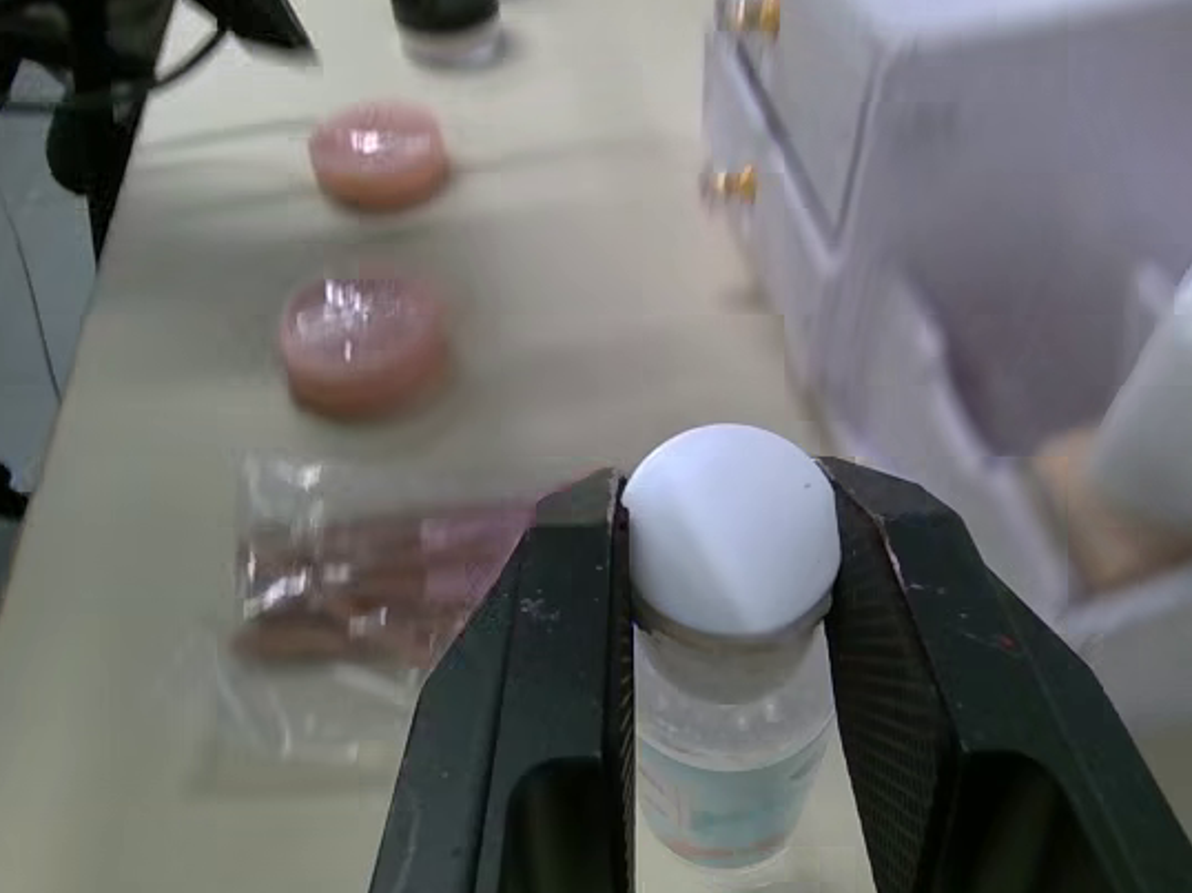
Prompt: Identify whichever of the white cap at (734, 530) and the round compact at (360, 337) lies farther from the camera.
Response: the round compact

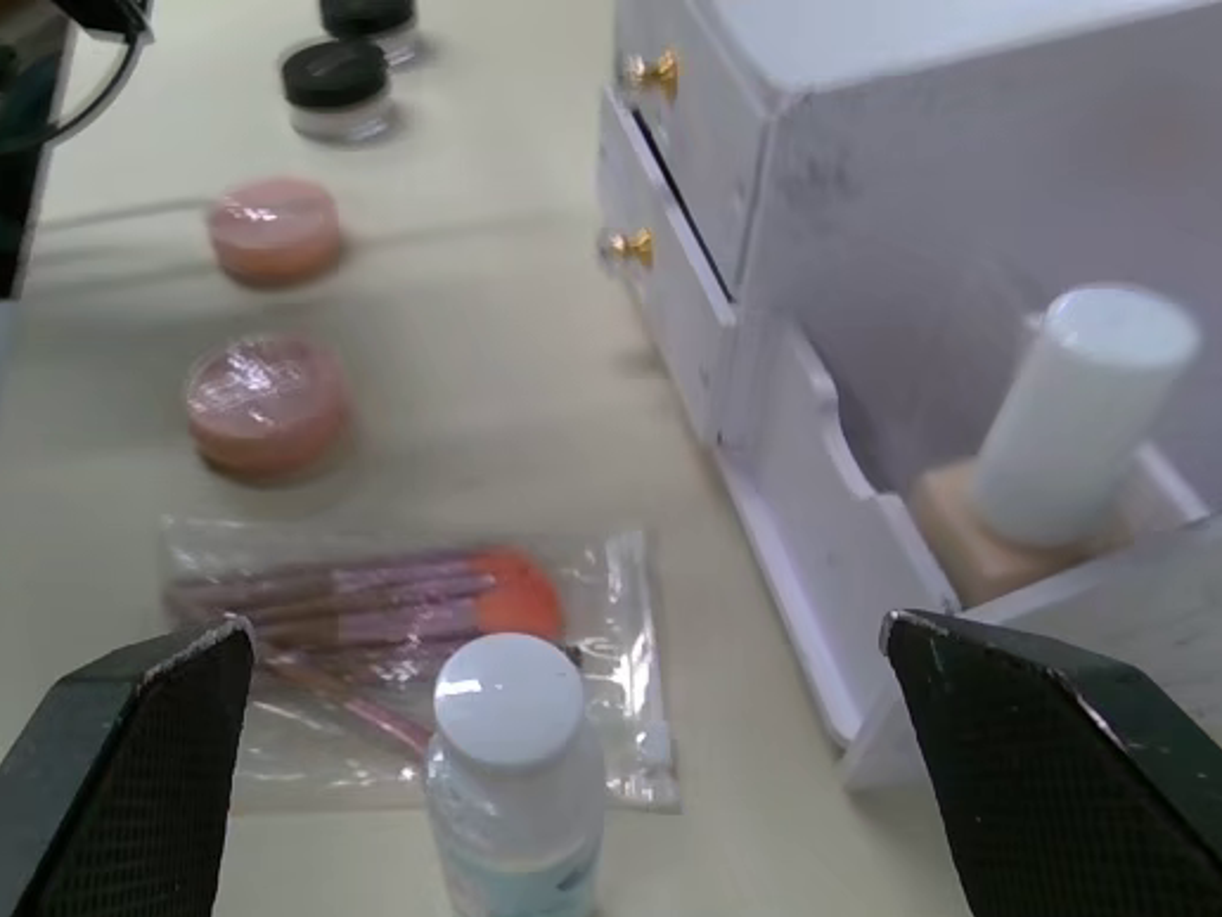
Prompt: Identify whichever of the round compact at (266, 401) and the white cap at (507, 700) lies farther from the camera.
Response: the round compact

